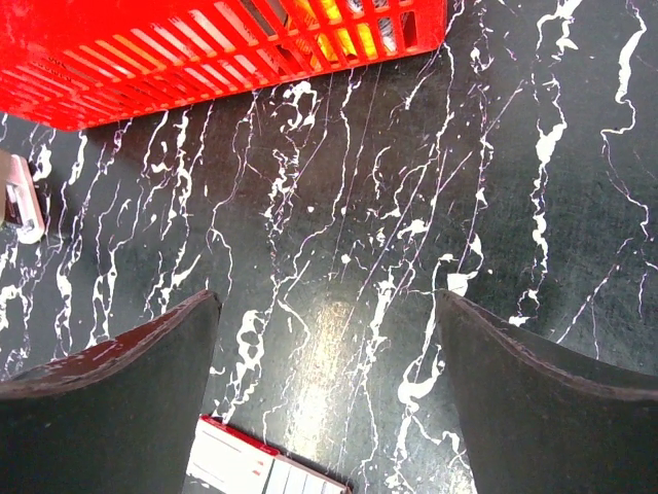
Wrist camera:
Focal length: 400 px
[request] What advance is still needed to bring the fingertips level with the cream oblong plastic stapler seen at (19,205)? Measure in millimetres.
[reply] 223mm
[request] Q: how far are the fingertips from the red basket seen at (85,64)? Measure in millimetres.
[reply] 267mm
[request] Is the gripper more to the left than the cream oblong plastic stapler seen at (19,205) is? Yes or no?
[reply] no
